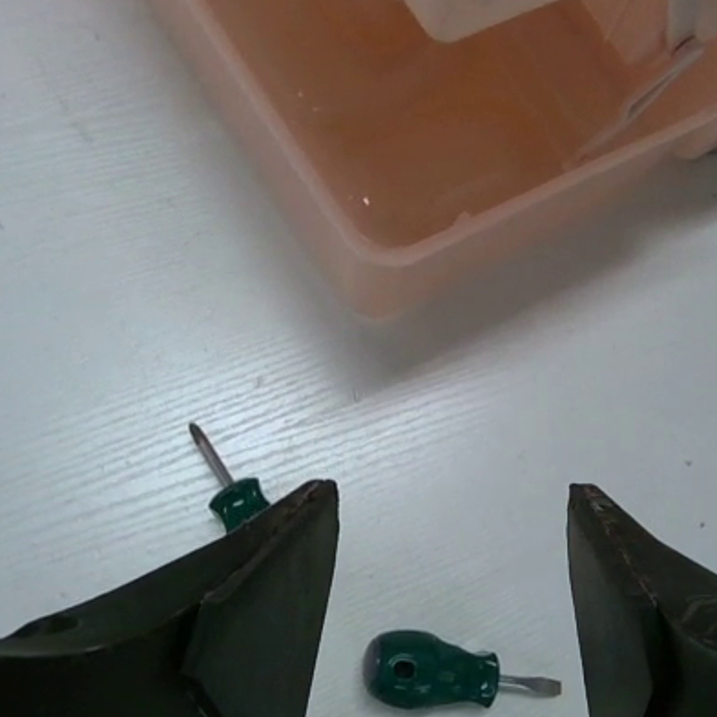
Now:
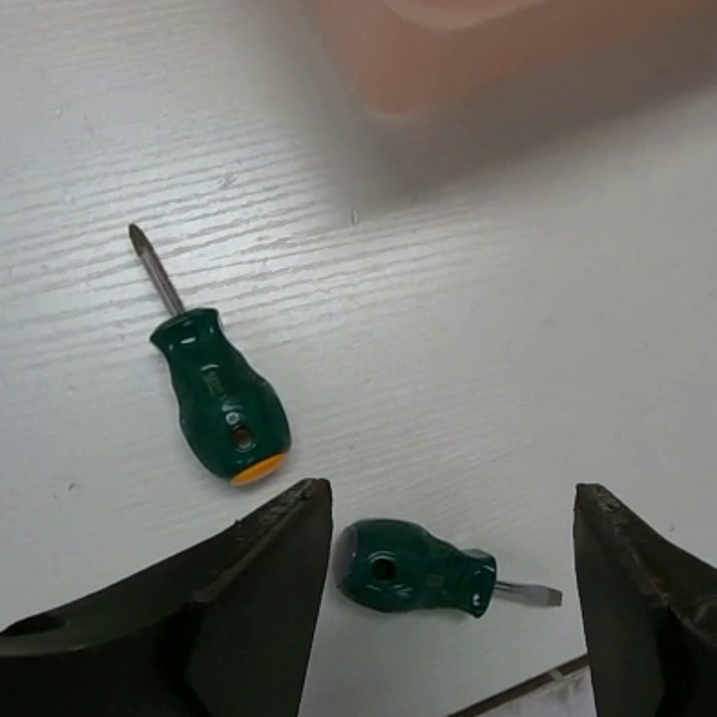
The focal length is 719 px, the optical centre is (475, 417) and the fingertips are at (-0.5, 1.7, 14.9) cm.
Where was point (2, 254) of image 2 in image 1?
[97, 456]
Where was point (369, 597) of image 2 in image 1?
[395, 696]
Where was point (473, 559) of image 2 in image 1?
[478, 656]
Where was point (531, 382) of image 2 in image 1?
[512, 506]
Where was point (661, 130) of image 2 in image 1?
[590, 298]
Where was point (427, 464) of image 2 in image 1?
[435, 583]
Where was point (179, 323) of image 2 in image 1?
[230, 491]
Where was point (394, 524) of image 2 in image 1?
[411, 634]
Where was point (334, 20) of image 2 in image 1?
[328, 260]
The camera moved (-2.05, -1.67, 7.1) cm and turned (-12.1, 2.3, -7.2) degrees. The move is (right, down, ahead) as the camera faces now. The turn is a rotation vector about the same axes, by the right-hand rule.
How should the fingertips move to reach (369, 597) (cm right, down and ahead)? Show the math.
Same point in image 1: (395, 696)
Lens distortion: small
Corrected for the turn = (395, 696) rotated by (12.1, -2.3, 7.2) degrees = (347, 521)
Parallax in y = 521 - 597 = -76 px
Pixels from centre = 521 - 417 = 104 px
Depth = (focal length * move down - pixels from centre * move ahead) / parallax = (719 * (-1.67) - 104 * 7.1) / (-76) = (-1200.73 - 738.4) / (-76) = -1939.13 / (-76) = 25.5 cm
Right of the camera = (x - centre x) * depth / focal length = (369 - 475) * 25.5 / 719 = -3.8 cm
Down from the camera = (y - centre y) * depth / focal length = (597 - 417) * 25.5 / 719 = 6.4 cm
From the fingertips = (right, down, depth) - fingertips = (-3.8, 6.4, 25.5) - (-0.5, 1.7, 14.9) = (-3.3, 4.7, 10.6) cm
Between the fingers? no
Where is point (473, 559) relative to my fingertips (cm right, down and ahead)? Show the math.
Same point in image 1: (478, 656)
Lens distortion: small
Corrected for the turn = (478, 656) rotated by (12.1, -2.3, 7.2) degrees = (430, 494)
Parallax in y = 494 - 559 = -65 px
Pixels from centre = 494 - 417 = 77 px
Depth = (focal length * move down - pixels from centre * move ahead) / parallax = (719 * (-1.67) - 77 * 7.1) / (-65) = (-1200.73 - 546.7) / (-65) = -1747.43 / (-65) = 26.9 cm
Right of the camera = (x - centre x) * depth / focal length = (473 - 475) * 26.9 / 719 = -0.1 cm
Down from the camera = (y - centre y) * depth / focal length = (559 - 417) * 26.9 / 719 = 5.3 cm
From the fingertips = (right, down, depth) - fingertips = (-0.1, 5.3, 26.9) - (-0.5, 1.7, 14.9) = (0.4, 3.6, 12.0) cm
Between the fingers? no
